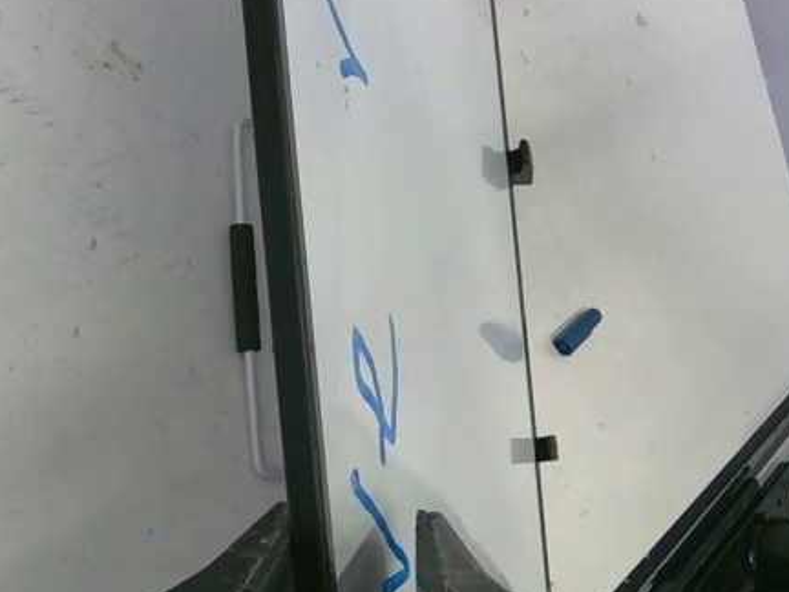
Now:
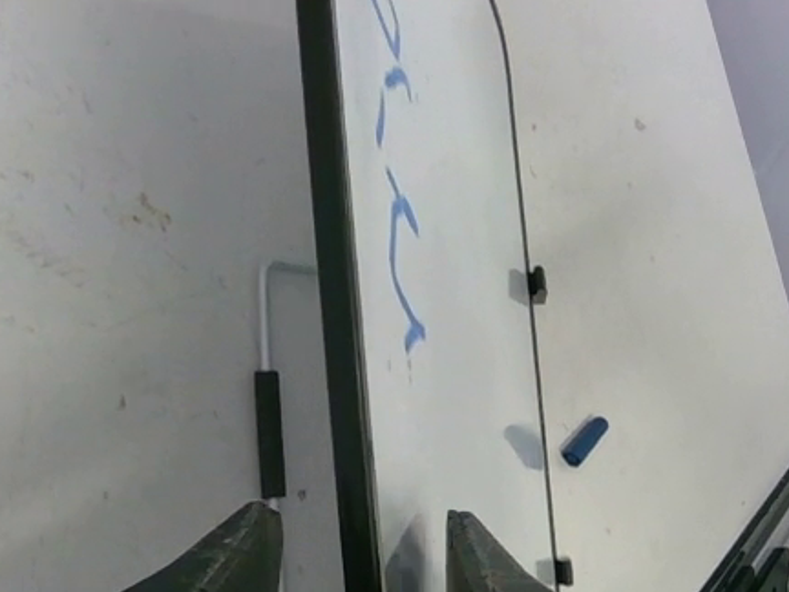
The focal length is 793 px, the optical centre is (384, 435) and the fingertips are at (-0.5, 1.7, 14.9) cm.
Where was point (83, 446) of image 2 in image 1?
[53, 282]
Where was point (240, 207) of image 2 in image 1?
[213, 63]
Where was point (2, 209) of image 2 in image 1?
out of view
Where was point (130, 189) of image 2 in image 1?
[100, 35]
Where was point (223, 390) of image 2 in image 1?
[197, 242]
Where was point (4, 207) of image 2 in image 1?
out of view
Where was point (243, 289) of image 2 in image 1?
[217, 144]
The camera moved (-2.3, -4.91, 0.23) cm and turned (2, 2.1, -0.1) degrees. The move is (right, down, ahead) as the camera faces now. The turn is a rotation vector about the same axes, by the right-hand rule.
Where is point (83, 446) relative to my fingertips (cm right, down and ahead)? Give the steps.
In image 1: (53, 282)
Lens distortion: small
With the camera's turn undone = (53, 282) rotated by (-2, -2.1, 0.1) degrees = (21, 308)
Disparity in y = 308 − 446 = -138 px
Pixels from centre = 308 − 435 = -127 px
Depth = (focal length × move down − pixels from centre × move ahead) ÷ disparity = (793 × (-4.91) − (-127) × 0.23) ÷ (-138) = (-3893.63 − (-29.21)) ÷ (-138) = -3864.42 ÷ (-138) = 28.0 cm
Right of the camera = (x − centre x) × depth ÷ focal length = (83 − 384) × 28.0 ÷ 793 = -10.6 cm
Down from the camera = (y − centre y) × depth ÷ focal length = (446 − 435) × 28.0 ÷ 793 = 0.4 cm
Offset = (right, down, depth) − fingertips = (-10.6, 0.4, 28.0) − (-0.5, 1.7, 14.9) = (-10.1, -1.3, 13.1) cm
Between the fingers? no
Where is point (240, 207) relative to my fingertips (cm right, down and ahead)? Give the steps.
In image 1: (213, 63)
Lens distortion: small
With the camera's turn undone = (213, 63) rotated by (-2, -2.1, 0.1) degrees = (186, 93)
Disparity in y = 93 − 207 = -114 px
Pixels from centre = 93 − 435 = -342 px
Depth = (focal length × move down − pixels from centre × move ahead) ÷ disparity = (793 × (-4.91) − (-342) × 0.23) ÷ (-114) = (-3893.63 − (-78.66)) ÷ (-114) = -3814.97 ÷ (-114) = 33.5 cm
Right of the camera = (x − centre x) × depth ÷ focal length = (240 − 384) × 33.5 ÷ 793 = -6.1 cm
Down from the camera = (y − centre y) × depth ÷ focal length = (207 − 435) × 33.5 ÷ 793 = -9.6 cm
Offset = (right, down, depth) − fingertips = (-6.1, -9.6, 33.5) − (-0.5, 1.7, 14.9) = (-5.6, -11.3, 18.6) cm
Between the fingers? no
